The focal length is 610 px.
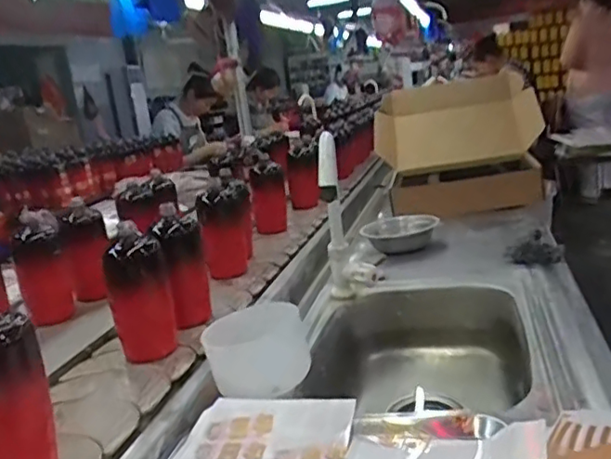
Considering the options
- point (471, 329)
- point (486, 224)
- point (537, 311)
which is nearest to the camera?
point (537, 311)

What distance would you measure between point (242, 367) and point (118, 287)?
224mm

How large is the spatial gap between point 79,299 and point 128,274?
37.9 centimetres

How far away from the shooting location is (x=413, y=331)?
108.0cm

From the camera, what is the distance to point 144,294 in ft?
2.772

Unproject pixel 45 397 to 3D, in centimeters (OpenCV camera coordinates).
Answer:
(-25.8, 16.6, 60.1)

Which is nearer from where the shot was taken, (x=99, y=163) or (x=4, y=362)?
(x=4, y=362)

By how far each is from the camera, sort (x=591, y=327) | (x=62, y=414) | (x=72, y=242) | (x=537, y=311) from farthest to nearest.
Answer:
(x=72, y=242) → (x=537, y=311) → (x=591, y=327) → (x=62, y=414)

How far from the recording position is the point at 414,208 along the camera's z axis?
1826 millimetres

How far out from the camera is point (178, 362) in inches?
31.97

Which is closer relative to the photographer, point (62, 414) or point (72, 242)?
point (62, 414)

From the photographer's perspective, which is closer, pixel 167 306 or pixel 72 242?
pixel 167 306

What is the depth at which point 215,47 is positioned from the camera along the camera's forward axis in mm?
2761

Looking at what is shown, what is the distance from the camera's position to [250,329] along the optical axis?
74.5 centimetres

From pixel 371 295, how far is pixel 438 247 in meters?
0.272

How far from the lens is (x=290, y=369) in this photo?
762 millimetres

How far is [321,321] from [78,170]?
1.645 metres

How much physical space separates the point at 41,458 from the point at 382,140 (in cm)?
160.9

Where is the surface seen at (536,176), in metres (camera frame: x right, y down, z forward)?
(0.598, -0.138, 1.577)

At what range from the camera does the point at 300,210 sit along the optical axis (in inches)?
73.55

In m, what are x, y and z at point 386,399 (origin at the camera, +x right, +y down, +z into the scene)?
(0.145, 0.303, 1.088)

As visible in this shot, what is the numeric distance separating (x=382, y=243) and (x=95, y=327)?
0.603 m

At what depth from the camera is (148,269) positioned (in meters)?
0.846
